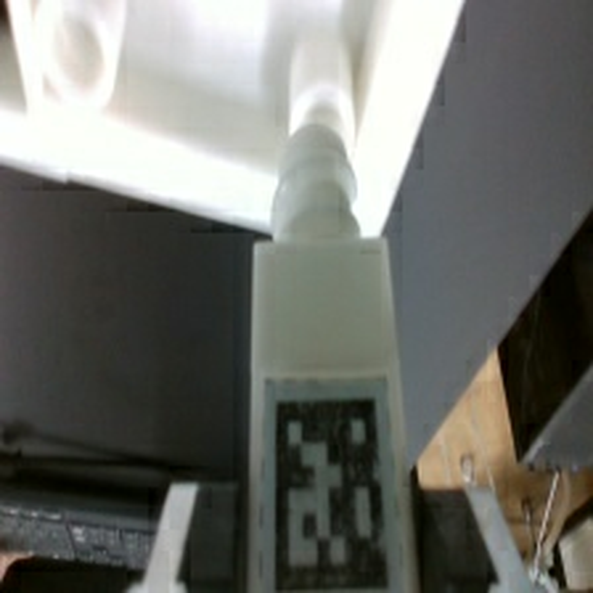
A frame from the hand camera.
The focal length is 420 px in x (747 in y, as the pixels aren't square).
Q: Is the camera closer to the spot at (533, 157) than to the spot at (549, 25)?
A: no
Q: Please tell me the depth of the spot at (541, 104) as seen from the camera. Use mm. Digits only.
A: 215
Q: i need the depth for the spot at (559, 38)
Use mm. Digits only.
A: 197
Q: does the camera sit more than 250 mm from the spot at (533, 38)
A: no
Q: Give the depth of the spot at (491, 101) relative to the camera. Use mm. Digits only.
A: 215
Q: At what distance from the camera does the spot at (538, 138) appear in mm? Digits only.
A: 225
